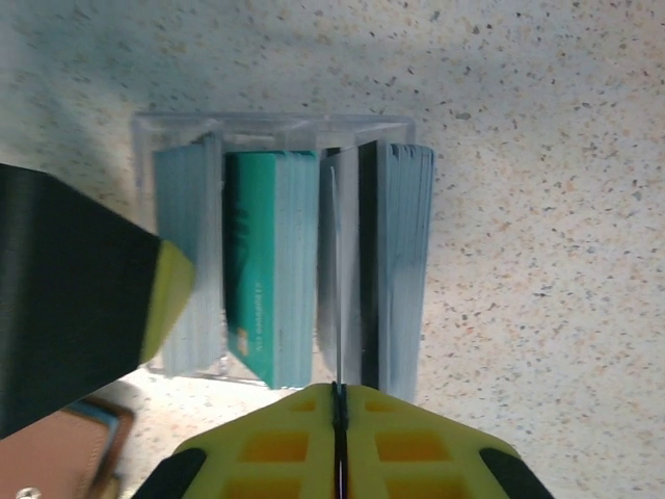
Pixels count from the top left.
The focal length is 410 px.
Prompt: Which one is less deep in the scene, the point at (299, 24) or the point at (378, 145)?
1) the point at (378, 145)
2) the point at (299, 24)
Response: 1

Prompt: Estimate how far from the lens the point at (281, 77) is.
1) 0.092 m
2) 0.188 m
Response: 2

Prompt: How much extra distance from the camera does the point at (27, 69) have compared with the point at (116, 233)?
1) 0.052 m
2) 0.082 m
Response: 2

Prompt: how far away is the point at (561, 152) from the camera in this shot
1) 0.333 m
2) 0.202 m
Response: 2

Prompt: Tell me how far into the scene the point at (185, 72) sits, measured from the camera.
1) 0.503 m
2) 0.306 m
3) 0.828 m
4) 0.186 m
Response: 4

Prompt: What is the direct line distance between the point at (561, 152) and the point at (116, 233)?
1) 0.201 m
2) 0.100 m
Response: 1

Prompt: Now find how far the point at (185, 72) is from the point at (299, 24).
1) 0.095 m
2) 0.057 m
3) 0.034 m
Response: 2

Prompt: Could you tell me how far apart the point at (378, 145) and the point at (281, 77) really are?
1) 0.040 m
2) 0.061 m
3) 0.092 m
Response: 3

